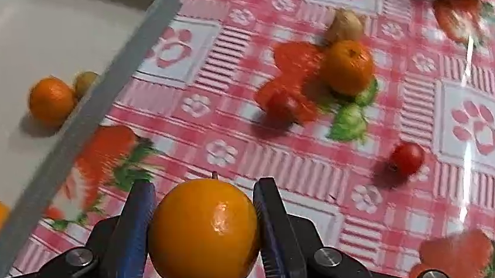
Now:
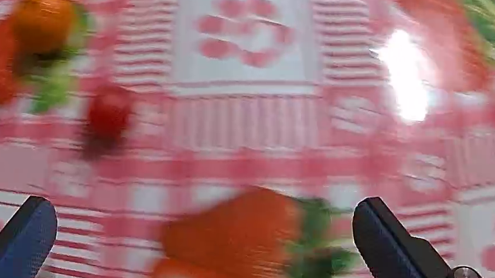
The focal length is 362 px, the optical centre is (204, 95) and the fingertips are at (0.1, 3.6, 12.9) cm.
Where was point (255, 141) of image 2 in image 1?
[477, 201]
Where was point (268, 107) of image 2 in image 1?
[486, 182]
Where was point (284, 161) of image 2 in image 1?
[491, 217]
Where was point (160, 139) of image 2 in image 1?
[425, 185]
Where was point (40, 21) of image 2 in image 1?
[360, 70]
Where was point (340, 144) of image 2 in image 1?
out of view
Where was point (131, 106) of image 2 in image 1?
[422, 159]
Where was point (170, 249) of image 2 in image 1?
[424, 258]
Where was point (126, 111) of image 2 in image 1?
[422, 161]
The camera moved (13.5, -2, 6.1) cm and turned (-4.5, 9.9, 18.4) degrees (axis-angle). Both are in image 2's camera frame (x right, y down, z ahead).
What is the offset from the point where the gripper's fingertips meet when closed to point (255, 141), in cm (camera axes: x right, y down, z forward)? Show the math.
In image 1: (477, 201)
Lens distortion: too large to triangulate
Depth ≈ 15.1 cm
Right of the camera = (x - centre x) × depth / focal length = (255 - 204) × 15.1 / 362 = 2.1 cm
Down from the camera = (y - centre y) × depth / focal length = (141 - 95) × 15.1 / 362 = 1.9 cm
From the fingertips = (right, down, depth) - fingertips = (2.1, 1.9, 15.1) - (0.1, 3.6, 12.9) = (2.0, -1.7, 2.2) cm
Between the fingers? no
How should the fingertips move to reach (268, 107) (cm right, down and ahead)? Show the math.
In image 1: (486, 182)
Lens distortion: too large to triangulate
Depth ≈ 15.7 cm
Right of the camera = (x - centre x) × depth / focal length = (268 - 204) × 15.7 / 362 = 2.8 cm
Down from the camera = (y - centre y) × depth / focal length = (107 - 95) × 15.7 / 362 = 0.5 cm
From the fingertips = (right, down, depth) - fingertips = (2.8, 0.5, 15.7) - (0.1, 3.6, 12.9) = (2.7, -3.1, 2.8) cm
Between the fingers? no
